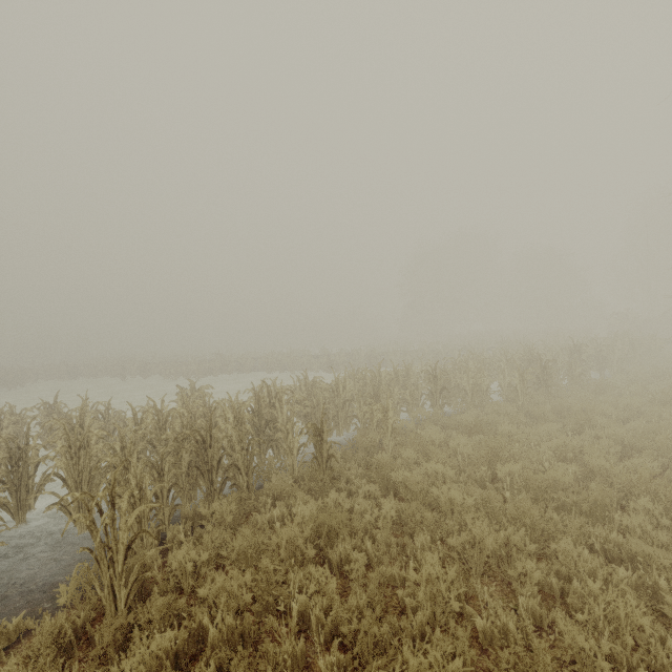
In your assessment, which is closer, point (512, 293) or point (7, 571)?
point (7, 571)

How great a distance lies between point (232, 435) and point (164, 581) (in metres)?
3.01

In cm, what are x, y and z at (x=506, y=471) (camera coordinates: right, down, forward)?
(305, 243, 600)

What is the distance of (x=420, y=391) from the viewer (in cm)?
1204

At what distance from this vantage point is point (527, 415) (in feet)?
33.6

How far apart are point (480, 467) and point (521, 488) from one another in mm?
746

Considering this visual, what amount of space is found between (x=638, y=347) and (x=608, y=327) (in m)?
14.3

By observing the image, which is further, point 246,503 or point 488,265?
point 488,265

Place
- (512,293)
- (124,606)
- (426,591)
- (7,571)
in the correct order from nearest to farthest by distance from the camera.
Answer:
(426,591) < (124,606) < (7,571) < (512,293)

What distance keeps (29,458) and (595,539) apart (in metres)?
9.63

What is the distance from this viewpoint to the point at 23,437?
1012 centimetres

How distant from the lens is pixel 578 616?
3107mm

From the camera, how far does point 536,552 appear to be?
14.8 feet

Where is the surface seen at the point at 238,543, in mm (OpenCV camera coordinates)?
(-1346, 2874, 4656)

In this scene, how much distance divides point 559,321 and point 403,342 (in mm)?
18271

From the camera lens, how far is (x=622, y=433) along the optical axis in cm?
759

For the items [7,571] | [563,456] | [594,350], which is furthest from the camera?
[594,350]

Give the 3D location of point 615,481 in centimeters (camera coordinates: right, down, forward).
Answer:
(449, 233, 539)

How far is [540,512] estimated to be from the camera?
5039 mm

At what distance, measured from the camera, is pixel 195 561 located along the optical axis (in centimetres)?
438

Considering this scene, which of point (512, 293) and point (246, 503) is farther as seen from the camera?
point (512, 293)

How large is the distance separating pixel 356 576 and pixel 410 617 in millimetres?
701
